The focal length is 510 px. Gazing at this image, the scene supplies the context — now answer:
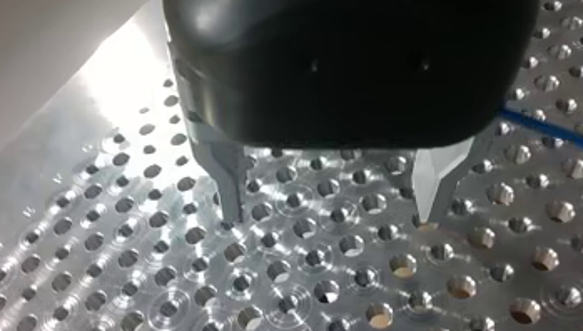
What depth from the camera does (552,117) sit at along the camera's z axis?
19.8cm

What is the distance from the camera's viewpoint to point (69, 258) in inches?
8.32

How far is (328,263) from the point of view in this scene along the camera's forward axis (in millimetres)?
183

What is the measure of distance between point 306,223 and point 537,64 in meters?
0.12

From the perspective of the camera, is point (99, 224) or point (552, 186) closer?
point (552, 186)

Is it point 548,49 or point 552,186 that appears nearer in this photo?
point 552,186

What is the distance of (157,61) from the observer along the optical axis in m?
0.28

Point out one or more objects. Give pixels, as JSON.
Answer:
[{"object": "cable", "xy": [567, 132]}]

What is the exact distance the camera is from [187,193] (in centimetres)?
21.9

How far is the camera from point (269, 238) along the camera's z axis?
0.641ft

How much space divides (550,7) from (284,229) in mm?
159

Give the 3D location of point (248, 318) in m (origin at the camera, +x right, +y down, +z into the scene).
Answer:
(-0.015, 0.054, 0.177)

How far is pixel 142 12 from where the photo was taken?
31.4 cm

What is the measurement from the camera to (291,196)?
0.21 meters

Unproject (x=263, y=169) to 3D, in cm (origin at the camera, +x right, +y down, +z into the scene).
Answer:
(-1.2, 0.2, 21.7)

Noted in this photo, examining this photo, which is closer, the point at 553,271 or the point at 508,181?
the point at 553,271

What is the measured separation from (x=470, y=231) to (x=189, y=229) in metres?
0.11

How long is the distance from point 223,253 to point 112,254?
0.158 feet
